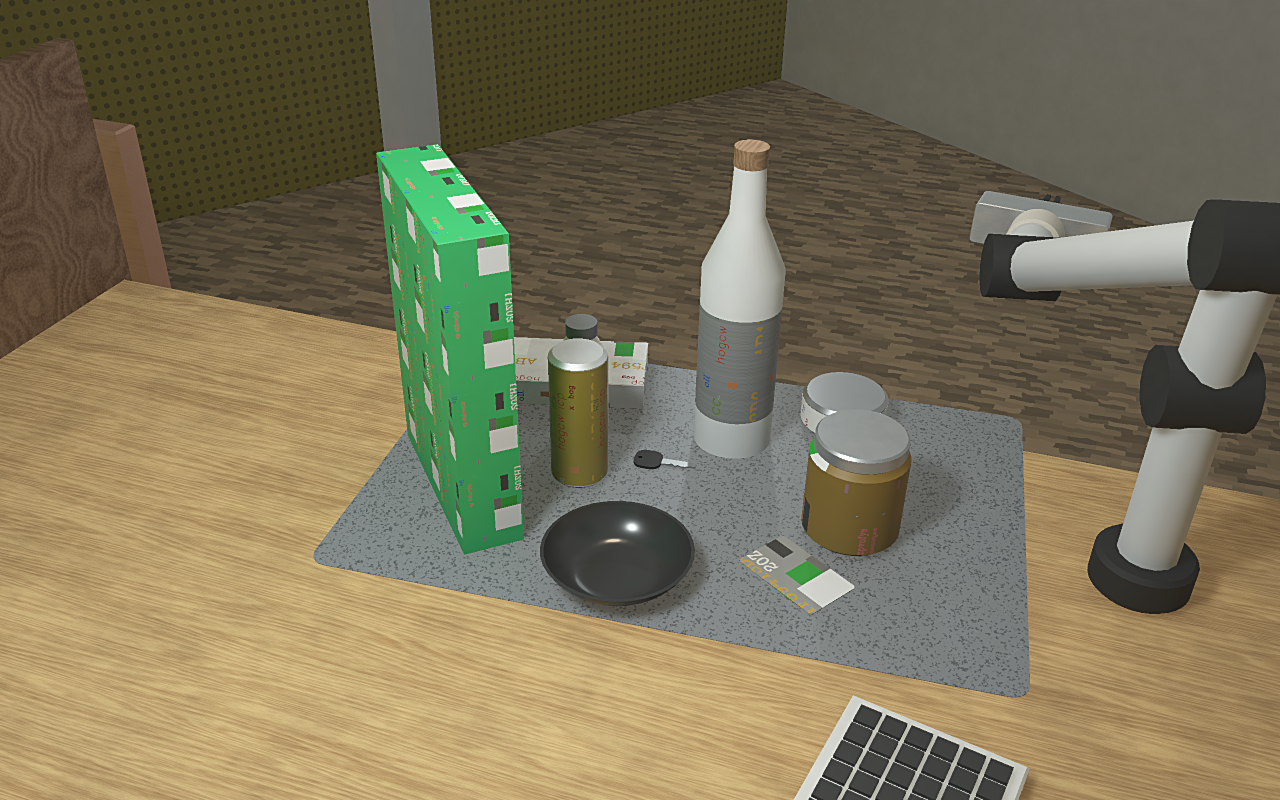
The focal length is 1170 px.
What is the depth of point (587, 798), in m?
0.799
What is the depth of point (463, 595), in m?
0.966
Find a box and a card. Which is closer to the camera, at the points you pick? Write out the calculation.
Box: at (455, 342), depth ≈ 89.6 cm
Card: at (797, 574), depth ≈ 99.2 cm
Compare the depths: 89.6 < 99.2
Closer to the camera: box
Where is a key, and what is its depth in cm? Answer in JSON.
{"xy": [657, 460], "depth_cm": 112.4}
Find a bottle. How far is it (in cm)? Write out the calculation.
Location: (740, 319)
Opposite edges: (700, 295), (782, 302)
Size in the image = √((782 − 700)² + (302 − 295)²) = 82 px
Physical size ≈ 7.5 cm
Depth = focal length × physical size / size in the image = 1170 × 7.5 / 82 = 107.0 cm
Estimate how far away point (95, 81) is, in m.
3.480
